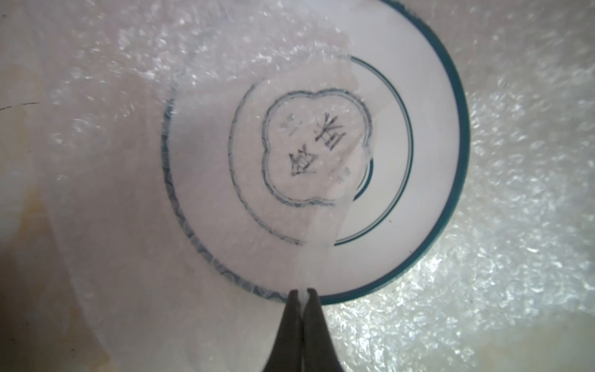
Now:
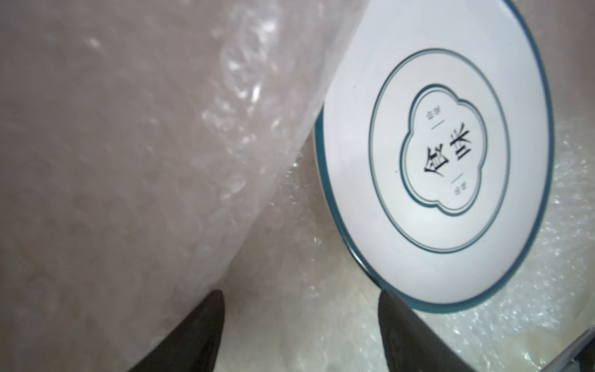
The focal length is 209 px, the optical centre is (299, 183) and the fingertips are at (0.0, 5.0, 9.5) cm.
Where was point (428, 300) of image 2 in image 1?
[325, 293]
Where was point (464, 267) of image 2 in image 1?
[367, 252]
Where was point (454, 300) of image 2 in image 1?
[352, 288]
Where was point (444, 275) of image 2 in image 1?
[341, 265]
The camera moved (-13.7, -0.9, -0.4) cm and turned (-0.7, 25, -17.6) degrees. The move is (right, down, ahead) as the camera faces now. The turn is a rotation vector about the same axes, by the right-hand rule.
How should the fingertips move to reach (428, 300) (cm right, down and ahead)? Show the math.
In image 1: (325, 293)
Lens distortion: small
Without the rotation = (325, 293) rotated by (0.7, -25, 17.6) degrees = (195, 287)
Parallax in x = 195 - 428 = -233 px
Pixels from centre = 195 - 299 = -104 px
Depth = (focal length · move right - pixels from centre · move ahead) / parallax = (209 · (-13.7) - (-104) · (-0.4)) / (-233) = (-2863.3 - 41.6) / (-233) = -2904.9 / (-233) = 12.5 cm
Right of the camera ≈ 7.8 cm
Down from the camera ≈ 6.6 cm
Offset = (right, down, depth) - fingertips = (7.8, 6.6, 12.5) - (0.0, 5.0, 9.5) = (7.8, 1.6, 3.0) cm
Would closing now pinch that exact spot? no
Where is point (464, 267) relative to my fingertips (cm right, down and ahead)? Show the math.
In image 1: (367, 252)
Lens distortion: small
Without the rotation = (367, 252) rotated by (0.7, -25, 17.6) degrees = (252, 251)
Parallax in x = 252 - 464 = -212 px
Pixels from centre = 252 - 299 = -47 px
Depth = (focal length · move right - pixels from centre · move ahead) / parallax = (209 · (-13.7) - (-47) · (-0.4)) / (-212) = (-2863.3 - 18.8) / (-212) = -2882.1 / (-212) = 13.6 cm
Right of the camera ≈ 10.8 cm
Down from the camera ≈ 5.1 cm
Offset = (right, down, depth) - fingertips = (10.8, 5.1, 13.6) - (0.0, 5.0, 9.5) = (10.8, 0.1, 4.1) cm
Would closing now pinch that exact spot? no
